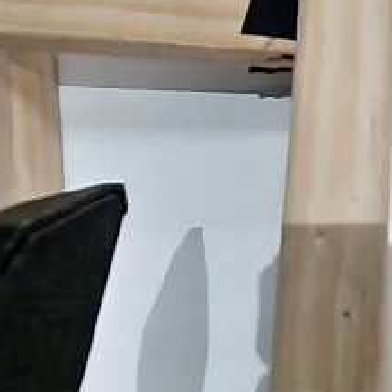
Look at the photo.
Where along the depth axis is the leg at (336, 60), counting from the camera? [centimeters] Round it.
11cm

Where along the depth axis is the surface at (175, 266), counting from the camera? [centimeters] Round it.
15cm

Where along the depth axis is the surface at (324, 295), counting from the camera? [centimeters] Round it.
10cm

